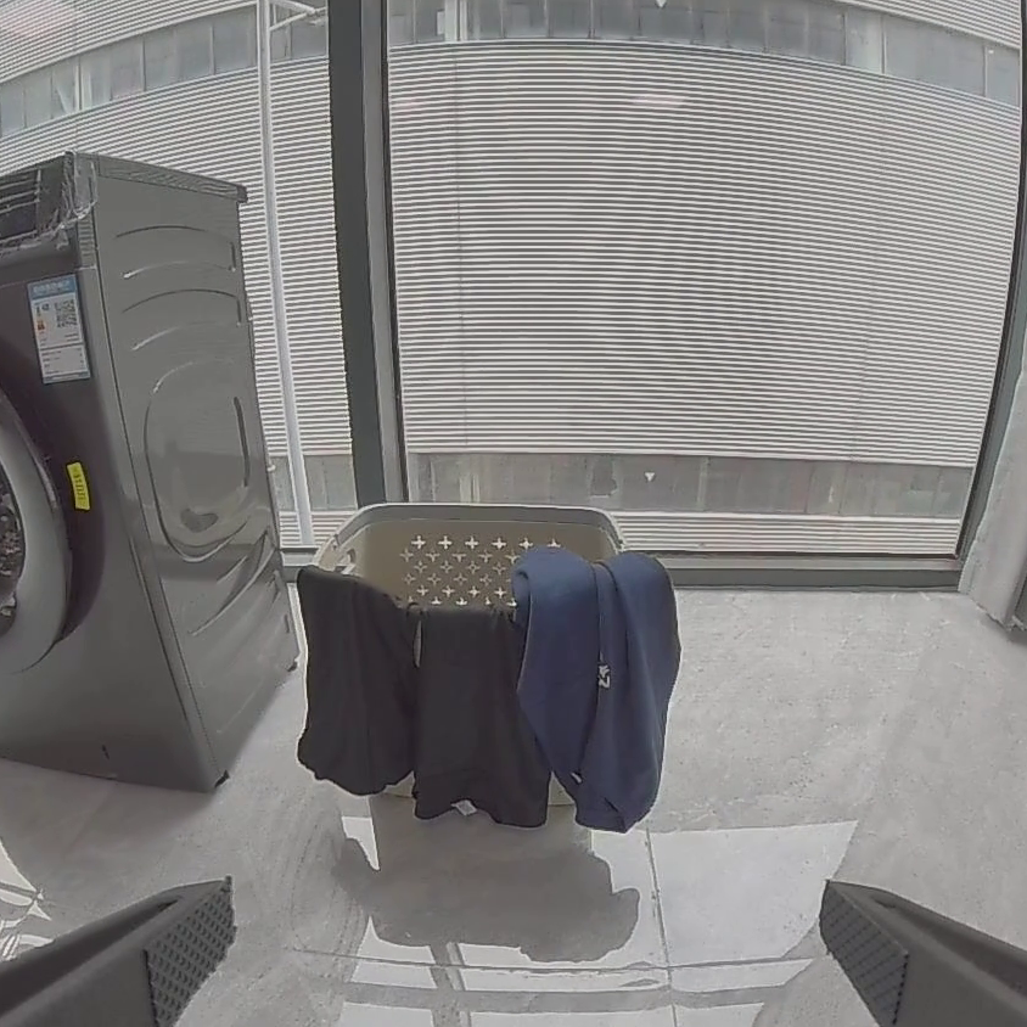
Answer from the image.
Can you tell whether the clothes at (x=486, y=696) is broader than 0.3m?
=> no
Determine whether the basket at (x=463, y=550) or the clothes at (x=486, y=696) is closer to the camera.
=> the clothes
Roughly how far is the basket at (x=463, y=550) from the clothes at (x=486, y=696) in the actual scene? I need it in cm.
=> 29cm
